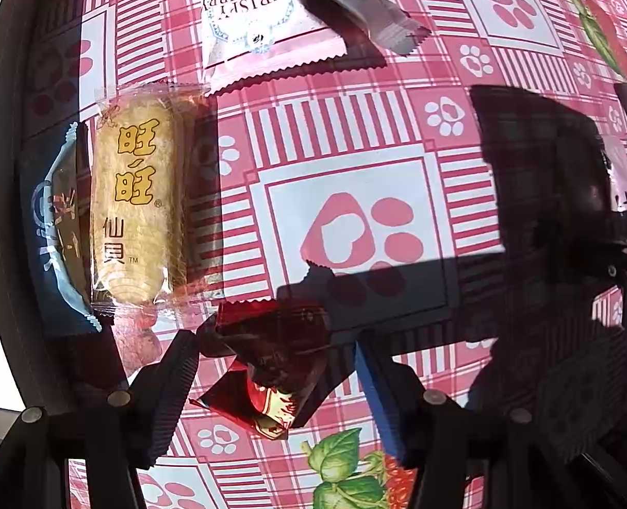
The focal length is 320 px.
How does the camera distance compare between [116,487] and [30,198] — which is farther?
[30,198]

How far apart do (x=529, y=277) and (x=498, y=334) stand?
31 mm

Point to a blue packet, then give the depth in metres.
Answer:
(56, 234), 0.115 metres

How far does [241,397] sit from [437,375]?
0.288 ft

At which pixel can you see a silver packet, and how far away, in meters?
(365, 8), 0.113 meters

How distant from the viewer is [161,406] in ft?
0.224

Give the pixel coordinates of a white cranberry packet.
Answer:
[252, 2]

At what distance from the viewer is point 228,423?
12.8cm

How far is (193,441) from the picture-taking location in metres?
0.129

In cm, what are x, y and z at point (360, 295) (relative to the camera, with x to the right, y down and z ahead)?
(1.9, 1.7, 12.6)

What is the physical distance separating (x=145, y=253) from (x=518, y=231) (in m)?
0.165

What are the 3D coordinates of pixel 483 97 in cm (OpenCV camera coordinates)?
(8.3, -7.3, 12.1)

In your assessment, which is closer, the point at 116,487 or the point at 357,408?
the point at 116,487

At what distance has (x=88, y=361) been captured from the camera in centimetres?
12.3

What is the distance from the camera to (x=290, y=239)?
12.3cm

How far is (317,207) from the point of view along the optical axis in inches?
4.82

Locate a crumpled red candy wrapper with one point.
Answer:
[277,368]

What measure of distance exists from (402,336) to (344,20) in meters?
0.144

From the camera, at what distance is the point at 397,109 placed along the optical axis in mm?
120

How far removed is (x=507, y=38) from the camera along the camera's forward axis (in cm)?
11.8

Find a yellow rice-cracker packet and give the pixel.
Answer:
[136,209]
